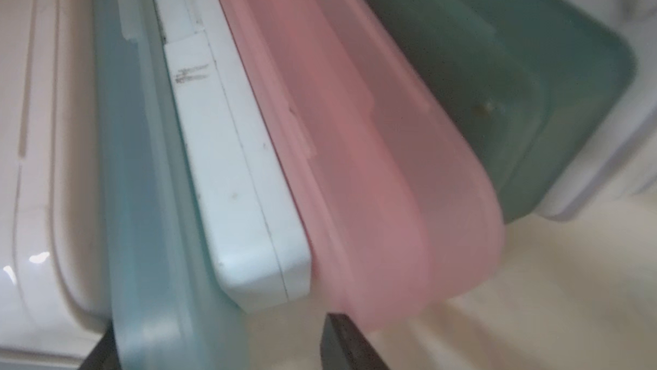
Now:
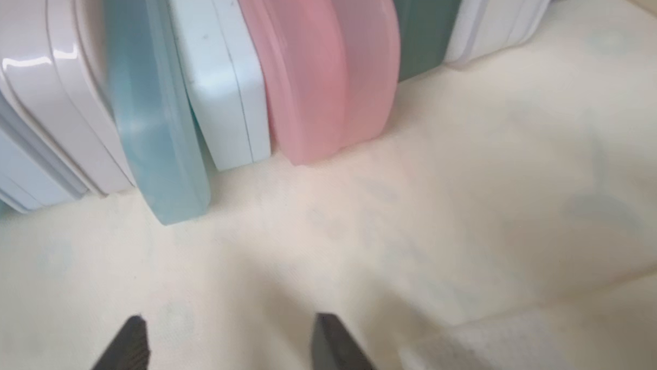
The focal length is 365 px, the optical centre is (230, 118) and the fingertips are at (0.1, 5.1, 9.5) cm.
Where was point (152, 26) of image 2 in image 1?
[162, 192]
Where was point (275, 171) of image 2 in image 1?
[310, 307]
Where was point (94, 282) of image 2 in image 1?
out of view
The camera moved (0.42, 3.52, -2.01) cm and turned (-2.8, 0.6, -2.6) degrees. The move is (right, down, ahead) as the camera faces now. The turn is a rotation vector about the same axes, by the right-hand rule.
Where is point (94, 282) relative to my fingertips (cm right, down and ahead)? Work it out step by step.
Same point in image 1: out of view, so can't triangulate
Estimated depth ~ 15.2 cm
Right of the camera ~ -5.7 cm
Down from the camera ~ 6.4 cm
From the fingertips = (right, down, depth) - fingertips = (-5.7, 6.4, 15.2) - (0.1, 5.1, 9.5) = (-5.8, 1.3, 5.7) cm
Would the fingertips close on that exact spot? no
